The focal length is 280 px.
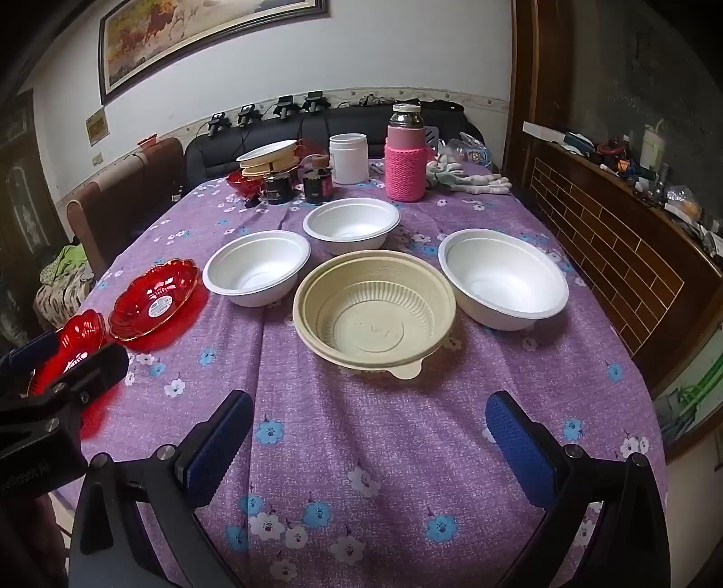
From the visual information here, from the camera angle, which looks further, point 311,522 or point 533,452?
point 311,522

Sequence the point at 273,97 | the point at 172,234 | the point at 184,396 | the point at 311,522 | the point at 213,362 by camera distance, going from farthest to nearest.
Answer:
the point at 273,97 → the point at 172,234 → the point at 213,362 → the point at 184,396 → the point at 311,522

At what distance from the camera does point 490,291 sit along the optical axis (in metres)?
0.32

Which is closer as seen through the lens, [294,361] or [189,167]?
[294,361]

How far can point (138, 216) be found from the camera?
1121mm

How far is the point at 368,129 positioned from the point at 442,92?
579 millimetres

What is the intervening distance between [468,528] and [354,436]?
11.6cm

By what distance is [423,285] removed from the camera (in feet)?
0.93

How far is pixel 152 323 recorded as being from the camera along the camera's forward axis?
29.2cm

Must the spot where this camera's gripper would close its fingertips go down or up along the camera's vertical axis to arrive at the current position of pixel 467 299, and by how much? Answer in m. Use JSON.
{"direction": "up", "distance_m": 0.047}

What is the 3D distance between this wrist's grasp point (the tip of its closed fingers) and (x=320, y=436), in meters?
0.10

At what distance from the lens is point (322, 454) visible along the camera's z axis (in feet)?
0.63

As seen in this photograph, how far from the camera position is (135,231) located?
1.05 meters

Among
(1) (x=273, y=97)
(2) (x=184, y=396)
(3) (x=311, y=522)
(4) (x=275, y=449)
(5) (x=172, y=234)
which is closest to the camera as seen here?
(3) (x=311, y=522)

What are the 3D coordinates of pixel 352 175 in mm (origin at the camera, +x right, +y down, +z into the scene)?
(-35, -297, 558)

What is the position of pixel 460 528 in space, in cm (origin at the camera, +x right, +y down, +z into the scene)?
(6.5, 15.3, 14.4)

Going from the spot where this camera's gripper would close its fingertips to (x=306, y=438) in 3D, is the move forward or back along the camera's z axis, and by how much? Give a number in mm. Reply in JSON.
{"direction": "forward", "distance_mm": 72}

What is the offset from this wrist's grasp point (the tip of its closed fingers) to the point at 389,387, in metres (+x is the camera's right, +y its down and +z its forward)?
(0.017, 0.029, 0.105)

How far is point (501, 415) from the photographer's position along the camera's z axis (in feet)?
0.30

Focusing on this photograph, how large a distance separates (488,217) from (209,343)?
18.41 inches

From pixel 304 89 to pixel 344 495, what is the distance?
6.265 feet

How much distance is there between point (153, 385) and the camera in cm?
22.7

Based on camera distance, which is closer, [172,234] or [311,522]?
[311,522]

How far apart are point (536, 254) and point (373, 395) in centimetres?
25.4

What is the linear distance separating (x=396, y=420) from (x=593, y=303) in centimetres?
31.1

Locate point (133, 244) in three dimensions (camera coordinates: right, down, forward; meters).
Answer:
(-0.547, -0.156, 0.462)

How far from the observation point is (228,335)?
278mm
